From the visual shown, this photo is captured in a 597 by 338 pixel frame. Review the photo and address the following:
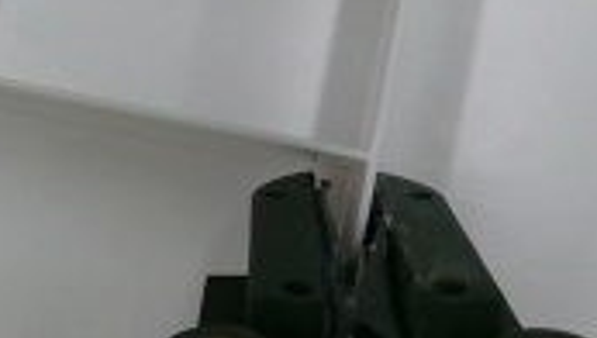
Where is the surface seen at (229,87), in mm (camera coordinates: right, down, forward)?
(-12, -14, 127)

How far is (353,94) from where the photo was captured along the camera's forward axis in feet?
0.42

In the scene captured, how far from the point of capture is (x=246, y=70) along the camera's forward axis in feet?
0.42

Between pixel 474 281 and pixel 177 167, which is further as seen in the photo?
pixel 177 167

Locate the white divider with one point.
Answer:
(67, 101)

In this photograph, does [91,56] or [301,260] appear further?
[91,56]

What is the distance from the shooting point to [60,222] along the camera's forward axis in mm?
124

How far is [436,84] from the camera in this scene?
13.1 centimetres

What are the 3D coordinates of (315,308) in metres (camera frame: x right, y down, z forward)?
(0.002, 0.014, 0.076)

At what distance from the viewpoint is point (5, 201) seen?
0.405ft

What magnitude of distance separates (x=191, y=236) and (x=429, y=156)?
0.04 meters

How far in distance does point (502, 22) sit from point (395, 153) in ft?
0.10

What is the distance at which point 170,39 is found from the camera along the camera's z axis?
0.419 ft

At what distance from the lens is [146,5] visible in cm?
12.8

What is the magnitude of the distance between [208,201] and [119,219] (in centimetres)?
1.9

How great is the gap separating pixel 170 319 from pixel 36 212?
1.23 inches

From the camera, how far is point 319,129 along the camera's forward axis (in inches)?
4.80
